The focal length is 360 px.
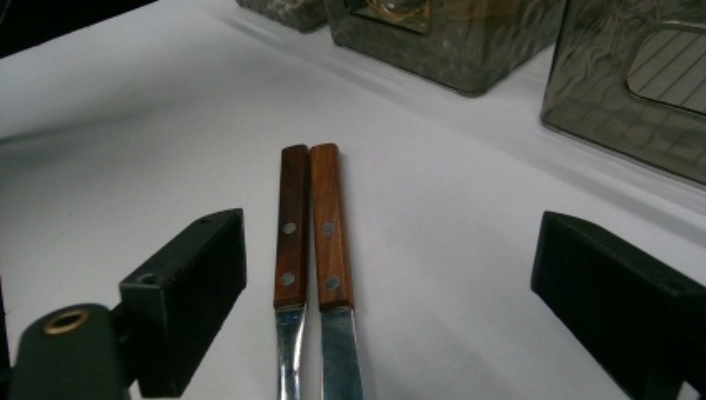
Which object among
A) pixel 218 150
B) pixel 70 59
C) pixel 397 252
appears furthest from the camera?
pixel 70 59

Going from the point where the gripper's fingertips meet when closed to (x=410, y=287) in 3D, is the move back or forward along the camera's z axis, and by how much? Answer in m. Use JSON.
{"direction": "forward", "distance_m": 0.033}

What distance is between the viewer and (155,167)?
23.2cm

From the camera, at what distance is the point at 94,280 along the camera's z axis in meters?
0.177

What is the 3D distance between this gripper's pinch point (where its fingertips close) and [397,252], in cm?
4.9

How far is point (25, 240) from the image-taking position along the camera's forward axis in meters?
0.206

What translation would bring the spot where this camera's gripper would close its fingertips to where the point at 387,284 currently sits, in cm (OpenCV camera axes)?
(0.5, 2.8, 3.6)

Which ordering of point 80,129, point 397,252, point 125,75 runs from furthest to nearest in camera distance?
1. point 125,75
2. point 80,129
3. point 397,252

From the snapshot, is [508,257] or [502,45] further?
[502,45]

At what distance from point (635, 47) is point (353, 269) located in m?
0.145

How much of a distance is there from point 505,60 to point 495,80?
13 mm

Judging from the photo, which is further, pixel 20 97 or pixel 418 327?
pixel 20 97

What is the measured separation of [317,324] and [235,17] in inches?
14.77

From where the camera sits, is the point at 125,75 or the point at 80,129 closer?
the point at 80,129

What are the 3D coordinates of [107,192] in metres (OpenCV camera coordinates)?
(-0.152, -0.005, 0.223)

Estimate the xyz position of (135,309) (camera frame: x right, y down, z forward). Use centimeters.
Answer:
(-3.7, 1.8, 6.1)

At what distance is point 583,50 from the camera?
15.9 cm

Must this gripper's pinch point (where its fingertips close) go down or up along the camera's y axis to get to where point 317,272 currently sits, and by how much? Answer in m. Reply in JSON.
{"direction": "down", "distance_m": 0.023}

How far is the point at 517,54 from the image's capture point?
0.740 ft

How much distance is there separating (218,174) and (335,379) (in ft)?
0.463

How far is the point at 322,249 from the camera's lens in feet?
0.507

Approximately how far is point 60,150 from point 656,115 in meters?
0.366

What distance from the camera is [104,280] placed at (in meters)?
0.175

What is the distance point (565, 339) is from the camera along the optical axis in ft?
0.402

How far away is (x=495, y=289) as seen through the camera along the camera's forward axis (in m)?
0.139

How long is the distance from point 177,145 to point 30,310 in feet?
0.395

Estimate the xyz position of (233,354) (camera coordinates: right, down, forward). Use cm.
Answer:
(-4.6, 5.9, 13.9)
